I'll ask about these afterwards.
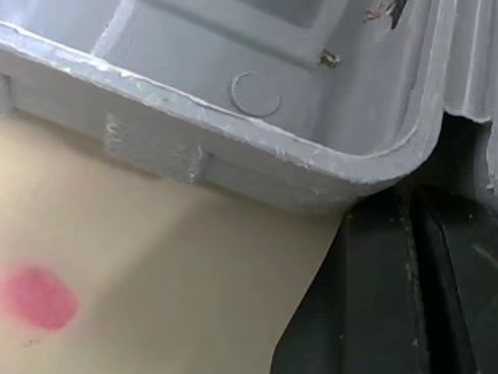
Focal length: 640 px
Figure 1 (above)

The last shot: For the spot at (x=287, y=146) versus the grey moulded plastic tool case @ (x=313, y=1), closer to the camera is the spot at (x=287, y=146).
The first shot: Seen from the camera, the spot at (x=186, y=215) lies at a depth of 4 inches.
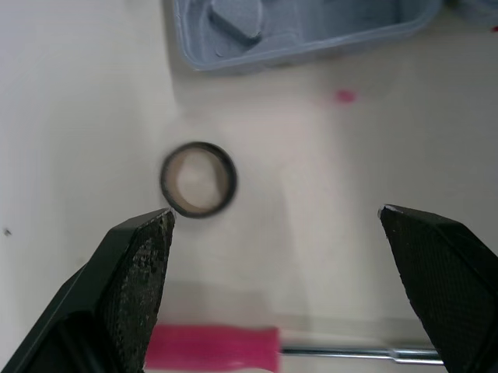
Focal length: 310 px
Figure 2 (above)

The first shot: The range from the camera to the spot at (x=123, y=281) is 3 inches.
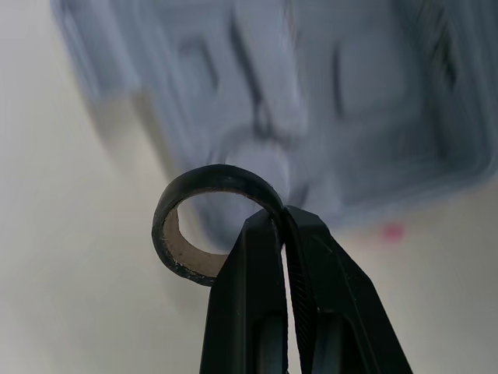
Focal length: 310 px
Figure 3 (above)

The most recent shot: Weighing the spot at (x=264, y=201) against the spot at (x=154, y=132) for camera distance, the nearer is the spot at (x=264, y=201).
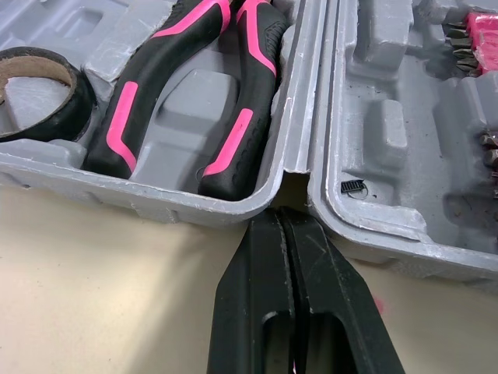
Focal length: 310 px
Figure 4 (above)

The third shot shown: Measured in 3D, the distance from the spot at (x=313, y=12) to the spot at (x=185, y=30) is 2 inches.
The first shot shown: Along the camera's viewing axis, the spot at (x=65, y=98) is 3 inches out.
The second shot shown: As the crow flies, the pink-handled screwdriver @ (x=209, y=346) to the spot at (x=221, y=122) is 5 inches.
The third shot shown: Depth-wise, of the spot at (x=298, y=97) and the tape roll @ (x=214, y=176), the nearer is the tape roll @ (x=214, y=176).
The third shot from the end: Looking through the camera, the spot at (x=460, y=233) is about 3 inches away.
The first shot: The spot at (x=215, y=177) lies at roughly 3 inches from the camera.
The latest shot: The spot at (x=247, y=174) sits 3 inches from the camera.
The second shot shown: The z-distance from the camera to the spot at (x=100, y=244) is 3 inches.
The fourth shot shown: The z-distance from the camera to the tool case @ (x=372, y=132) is 4 inches.
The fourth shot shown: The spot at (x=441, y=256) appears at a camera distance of 3 inches.
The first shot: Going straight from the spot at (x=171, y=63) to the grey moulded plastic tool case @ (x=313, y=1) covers 1 inch.
